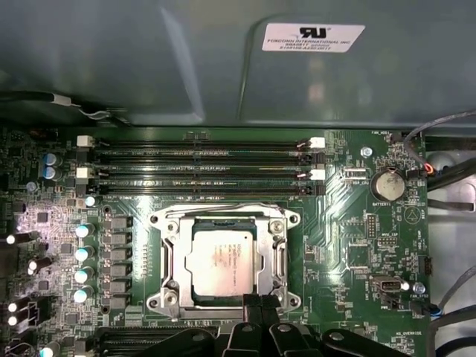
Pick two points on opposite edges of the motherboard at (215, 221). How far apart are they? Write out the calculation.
Actual size: about 13.5 cm
Endpoints: (215, 129), (215, 330)
Size in pixels = 330 - 129 = 201 px
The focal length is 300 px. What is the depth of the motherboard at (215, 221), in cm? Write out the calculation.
Distance = focal length * actual size / size in pixels = 300 * 13.5 / 201 = 20.1 cm
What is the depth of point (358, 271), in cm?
20.2
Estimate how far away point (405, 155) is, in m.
0.208
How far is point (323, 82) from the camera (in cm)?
13.2
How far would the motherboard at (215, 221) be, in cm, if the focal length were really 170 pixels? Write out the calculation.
Distance = focal length * actual size / size in pixels = 170 * 13.5 / 201 = 11.4 cm
